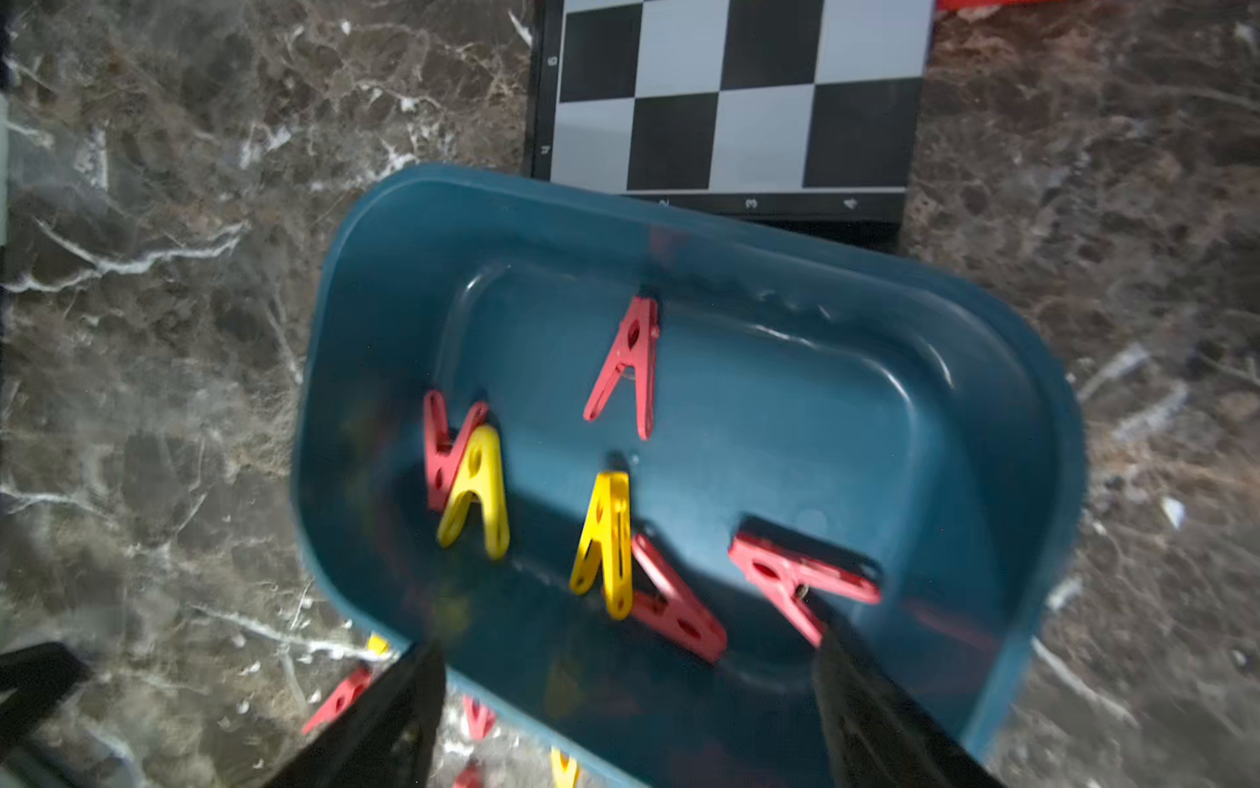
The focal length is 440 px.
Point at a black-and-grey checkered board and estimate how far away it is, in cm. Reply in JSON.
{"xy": [736, 104], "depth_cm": 15.7}
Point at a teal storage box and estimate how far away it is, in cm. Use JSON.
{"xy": [342, 326], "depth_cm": 17.8}
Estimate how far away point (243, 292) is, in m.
0.280
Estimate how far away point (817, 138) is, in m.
0.149
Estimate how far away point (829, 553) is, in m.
0.179
